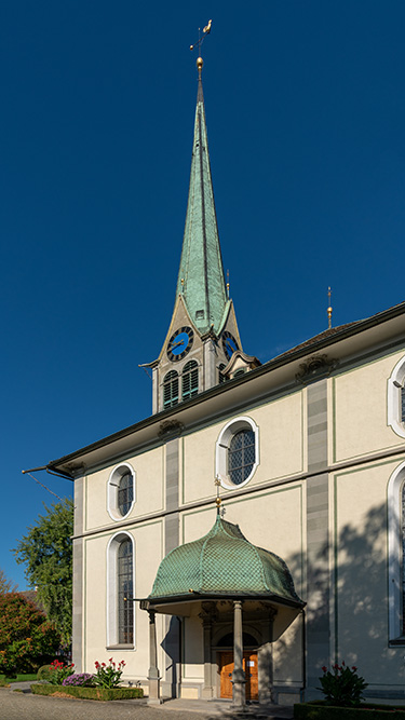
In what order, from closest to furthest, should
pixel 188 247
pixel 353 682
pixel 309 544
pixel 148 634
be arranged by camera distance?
1. pixel 353 682
2. pixel 309 544
3. pixel 148 634
4. pixel 188 247

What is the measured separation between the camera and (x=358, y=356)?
19969mm

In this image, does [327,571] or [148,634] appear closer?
[327,571]

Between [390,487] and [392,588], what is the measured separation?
2.38 meters

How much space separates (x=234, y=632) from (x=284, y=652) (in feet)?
6.88

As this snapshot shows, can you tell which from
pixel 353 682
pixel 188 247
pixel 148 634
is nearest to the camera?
pixel 353 682

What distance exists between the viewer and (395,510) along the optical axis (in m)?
18.2

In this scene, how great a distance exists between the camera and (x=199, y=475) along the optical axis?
24562 mm

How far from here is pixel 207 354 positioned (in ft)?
116

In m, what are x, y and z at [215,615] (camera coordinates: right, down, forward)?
(0.39, 7.76, 22.56)

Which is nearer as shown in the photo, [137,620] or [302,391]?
[302,391]

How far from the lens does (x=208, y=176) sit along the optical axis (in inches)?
1667

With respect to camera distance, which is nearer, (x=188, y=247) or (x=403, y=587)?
(x=403, y=587)

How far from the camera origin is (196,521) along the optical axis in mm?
24156

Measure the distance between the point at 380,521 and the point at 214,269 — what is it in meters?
23.3

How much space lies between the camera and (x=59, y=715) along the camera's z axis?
18.5 meters

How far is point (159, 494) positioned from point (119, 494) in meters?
3.40

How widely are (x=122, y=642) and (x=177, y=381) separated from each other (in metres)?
13.4

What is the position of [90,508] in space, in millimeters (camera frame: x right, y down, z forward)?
(-4513, 5989, 29922)

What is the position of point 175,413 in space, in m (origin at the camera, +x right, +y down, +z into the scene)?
(-0.92, 1.84, 25.39)

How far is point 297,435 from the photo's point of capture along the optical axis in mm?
21281

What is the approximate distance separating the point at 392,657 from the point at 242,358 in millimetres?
17208

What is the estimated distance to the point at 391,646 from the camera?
1720cm
